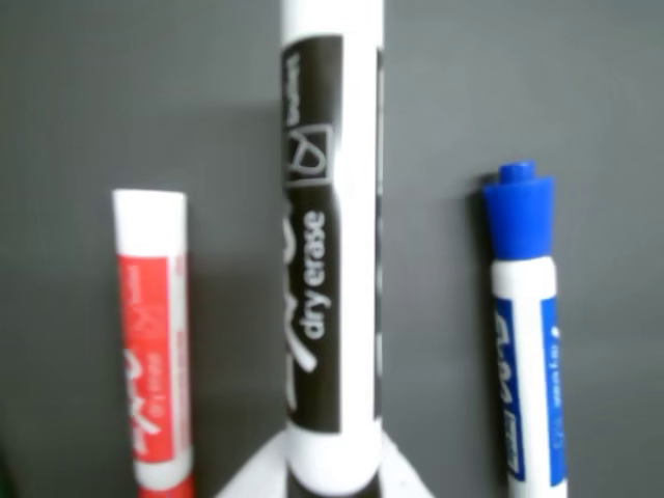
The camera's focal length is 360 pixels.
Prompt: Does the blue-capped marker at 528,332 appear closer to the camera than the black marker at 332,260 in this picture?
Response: No.

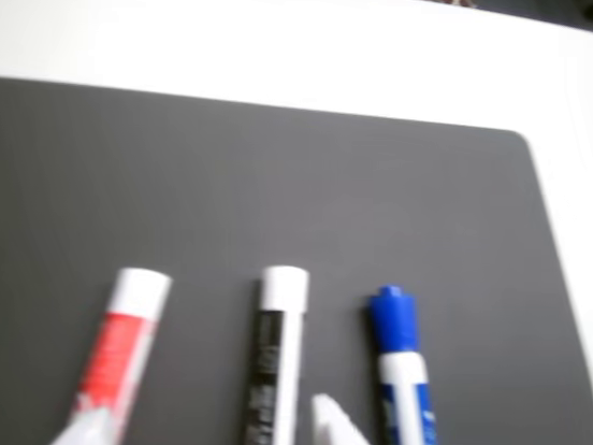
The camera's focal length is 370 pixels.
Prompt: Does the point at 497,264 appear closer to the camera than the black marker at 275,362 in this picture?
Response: No.

